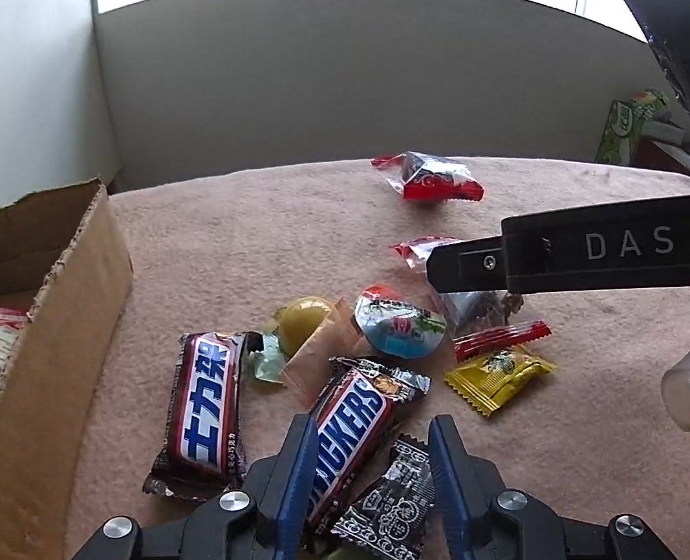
Is the small black packet at pixel [391, 503] set back farther from the camera than pixel [560, 225]? yes
Is the cardboard box at pixel [58, 347] set back farther from the camera than pixel [444, 201]? no
Is pixel [250, 75] set back farther from the camera than pixel [312, 437]? yes
Is pixel [104, 222] set back farther from the camera than pixel [251, 70]? no
How much distance lies between pixel [444, 201] and the cardboard box at pixel [58, 347], point to point, in mm? Roughly is fine. Reply in plain English. The straight-line distance between pixel [444, 201] and the cardboard box at pixel [58, 347] is 250 millimeters.
If I drew a straight line from the small black packet at pixel [391, 503] to pixel [250, 75], how long would it be, in mm? Roughly is fine. Reply in plain English. Taking depth into account, the small black packet at pixel [391, 503] and pixel [250, 75] are 698 millimeters apart.
depth from camera for pixel [161, 39]
Report lengths in mm. Roughly is fine. Reply in plain English. Measured from the camera, pixel [161, 39] is 544 millimeters away.
